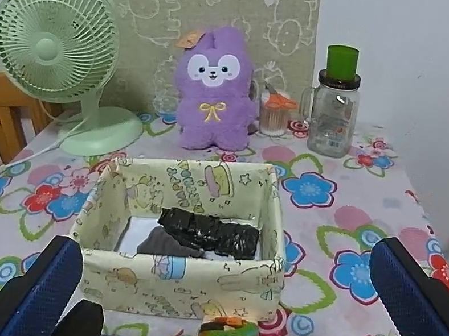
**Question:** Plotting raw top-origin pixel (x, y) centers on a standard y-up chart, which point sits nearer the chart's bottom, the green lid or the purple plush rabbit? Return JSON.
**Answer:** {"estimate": "the green lid"}

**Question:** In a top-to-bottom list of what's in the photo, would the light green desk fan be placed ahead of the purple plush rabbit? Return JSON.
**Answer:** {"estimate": "yes"}

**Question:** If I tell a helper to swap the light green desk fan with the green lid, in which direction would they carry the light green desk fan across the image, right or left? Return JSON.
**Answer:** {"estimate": "right"}

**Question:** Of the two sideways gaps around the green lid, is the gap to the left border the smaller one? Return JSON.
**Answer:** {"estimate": "no"}

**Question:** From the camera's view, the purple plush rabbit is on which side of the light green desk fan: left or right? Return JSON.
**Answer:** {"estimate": "right"}

